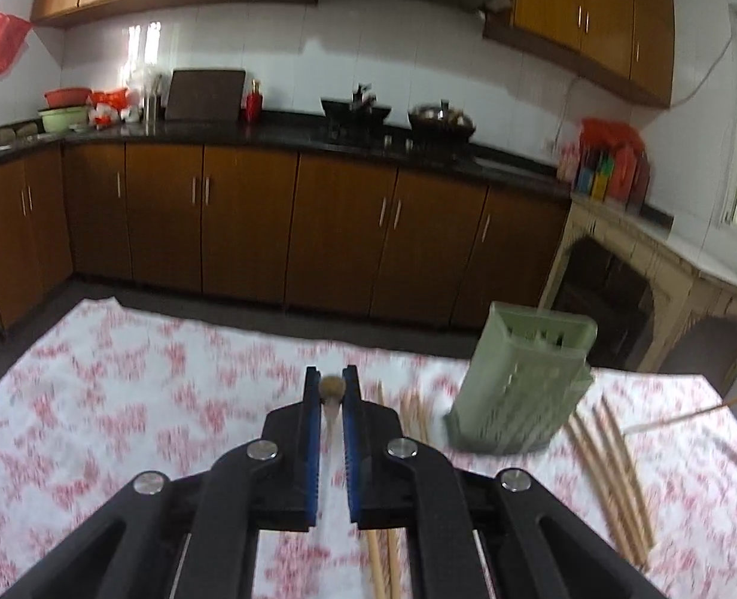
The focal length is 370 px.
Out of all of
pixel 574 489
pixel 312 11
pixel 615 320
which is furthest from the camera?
pixel 312 11

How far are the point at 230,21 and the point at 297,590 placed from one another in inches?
84.32

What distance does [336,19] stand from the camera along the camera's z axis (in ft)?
4.767

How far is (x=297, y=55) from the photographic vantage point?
1.536m

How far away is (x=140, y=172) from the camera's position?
1.233 m

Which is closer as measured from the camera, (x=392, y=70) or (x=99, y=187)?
(x=99, y=187)

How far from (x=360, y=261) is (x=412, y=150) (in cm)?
51.6

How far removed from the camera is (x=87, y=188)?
123.2 cm

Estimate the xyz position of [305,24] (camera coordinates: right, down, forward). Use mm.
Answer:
(-282, -1389, 1456)

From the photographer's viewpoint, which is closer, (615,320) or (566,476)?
(566,476)

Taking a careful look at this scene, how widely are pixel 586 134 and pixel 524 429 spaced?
2055 mm

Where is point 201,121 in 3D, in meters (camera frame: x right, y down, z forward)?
(-0.831, -0.910, 1.572)

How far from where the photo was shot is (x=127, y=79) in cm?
141.9

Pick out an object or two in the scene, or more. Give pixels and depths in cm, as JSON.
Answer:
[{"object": "green holder", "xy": [523, 388], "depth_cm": 30.0}, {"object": "floral tablecloth", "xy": [124, 425], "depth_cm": 27.7}]

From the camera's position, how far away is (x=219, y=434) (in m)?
0.306

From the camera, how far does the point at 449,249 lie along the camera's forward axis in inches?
59.07

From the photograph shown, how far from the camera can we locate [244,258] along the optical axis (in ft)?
4.813

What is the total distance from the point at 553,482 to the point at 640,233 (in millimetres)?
998
